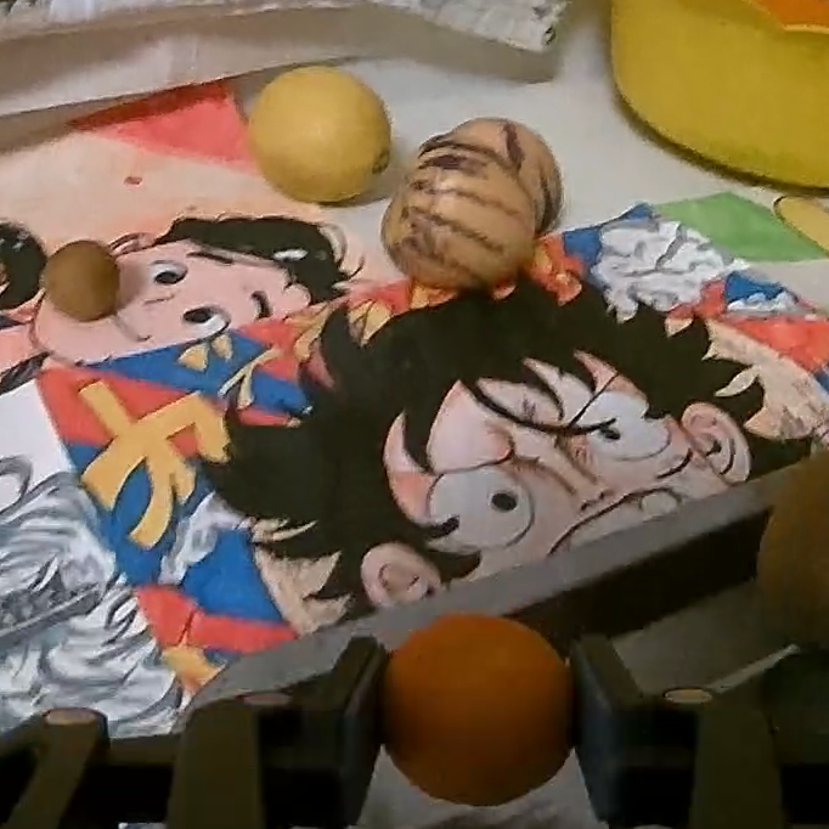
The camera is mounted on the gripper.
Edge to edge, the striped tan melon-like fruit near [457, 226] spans 5.1 centimetres.
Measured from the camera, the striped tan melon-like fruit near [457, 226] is 29.0 centimetres away.
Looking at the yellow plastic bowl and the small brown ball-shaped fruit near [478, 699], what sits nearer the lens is the small brown ball-shaped fruit.
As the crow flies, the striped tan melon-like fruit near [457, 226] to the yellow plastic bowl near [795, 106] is 19.2 centimetres.
